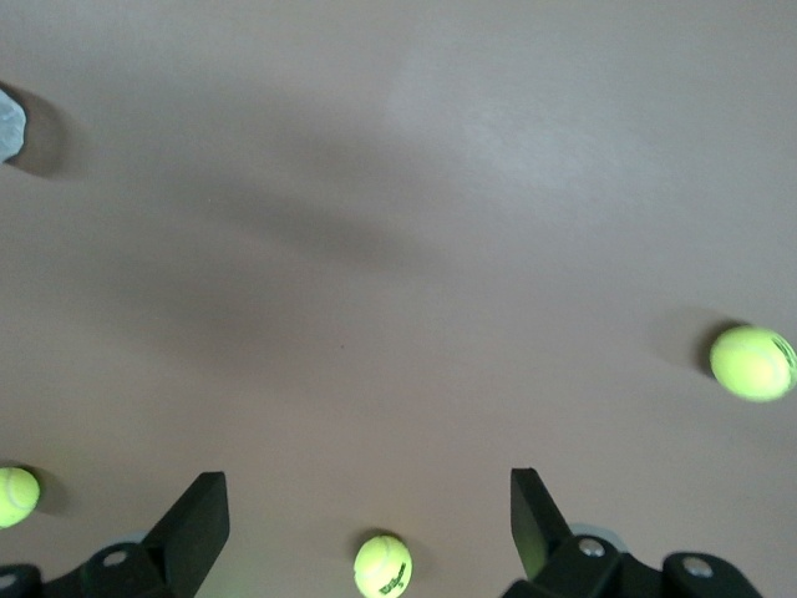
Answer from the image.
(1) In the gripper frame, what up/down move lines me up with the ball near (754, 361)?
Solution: Move the gripper 2.7 cm down.
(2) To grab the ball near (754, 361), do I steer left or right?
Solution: For the ball near (754, 361), it's right.
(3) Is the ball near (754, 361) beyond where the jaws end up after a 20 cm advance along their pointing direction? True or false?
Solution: True.
